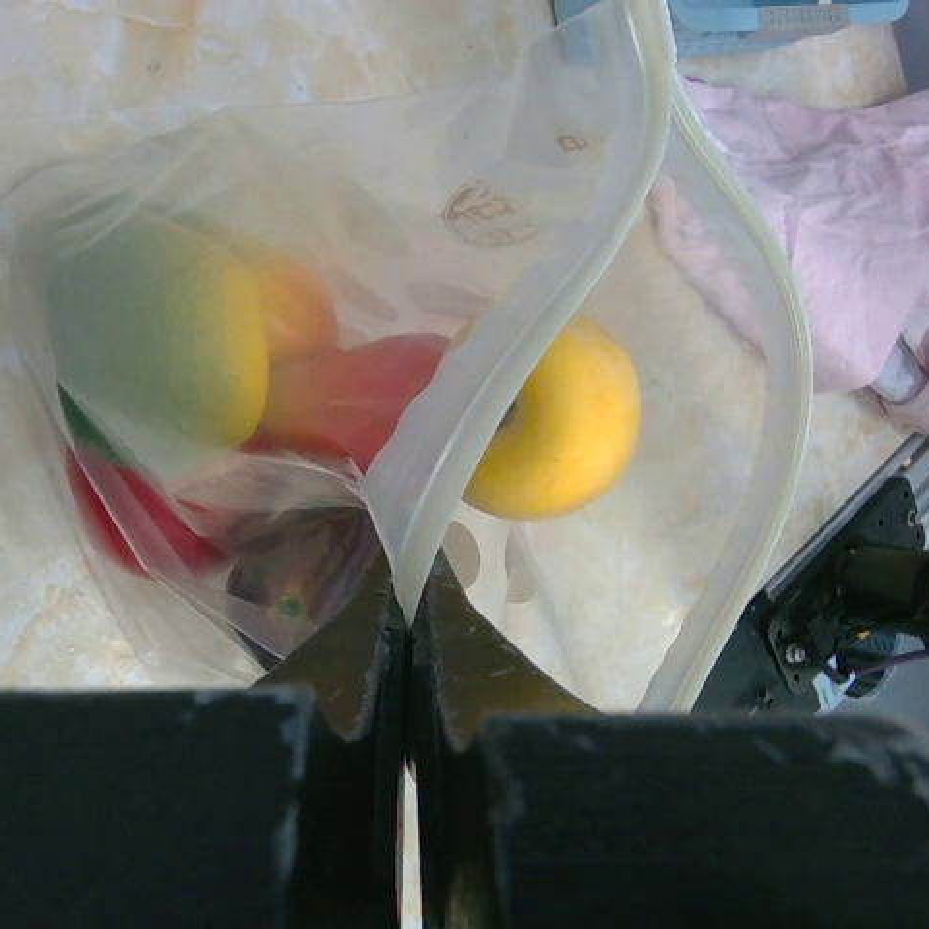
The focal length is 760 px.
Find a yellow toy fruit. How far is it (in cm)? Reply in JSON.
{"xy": [560, 449], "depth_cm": 19.7}
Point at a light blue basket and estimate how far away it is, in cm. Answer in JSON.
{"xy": [711, 28], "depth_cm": 35.8}
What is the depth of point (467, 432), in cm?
12.1
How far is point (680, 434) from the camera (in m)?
0.483
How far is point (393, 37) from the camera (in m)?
0.369
